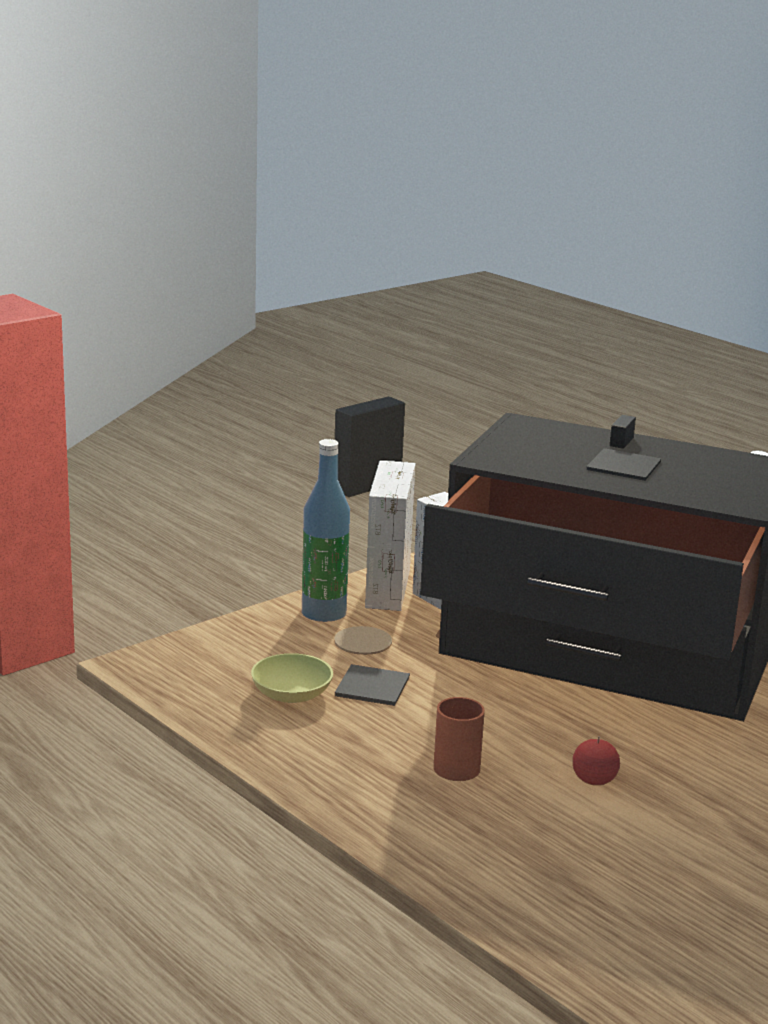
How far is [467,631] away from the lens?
2.46m

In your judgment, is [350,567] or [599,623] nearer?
[599,623]

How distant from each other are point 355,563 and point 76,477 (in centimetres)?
122.3

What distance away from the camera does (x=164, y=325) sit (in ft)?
21.74

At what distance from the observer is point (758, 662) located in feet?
7.82

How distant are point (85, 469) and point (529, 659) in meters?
3.63

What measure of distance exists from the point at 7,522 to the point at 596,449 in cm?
216.3

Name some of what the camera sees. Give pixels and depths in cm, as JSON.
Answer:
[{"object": "block", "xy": [622, 431], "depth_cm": 247.0}, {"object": "coaster", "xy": [363, 640], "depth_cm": 253.2}]

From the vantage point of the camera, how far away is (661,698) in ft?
7.77

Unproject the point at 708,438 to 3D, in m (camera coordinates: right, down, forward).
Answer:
(1.318, -0.298, 6.386)

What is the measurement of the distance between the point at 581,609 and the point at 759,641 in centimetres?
31.1

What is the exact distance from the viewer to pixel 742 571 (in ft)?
6.95

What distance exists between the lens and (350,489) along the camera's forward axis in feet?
18.45

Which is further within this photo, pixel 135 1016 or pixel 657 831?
pixel 135 1016

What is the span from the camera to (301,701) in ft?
7.63

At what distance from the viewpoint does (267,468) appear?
5.87 m

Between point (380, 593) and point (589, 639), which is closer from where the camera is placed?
point (589, 639)

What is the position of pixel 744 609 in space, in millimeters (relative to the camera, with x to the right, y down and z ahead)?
(513, 139, 2239)
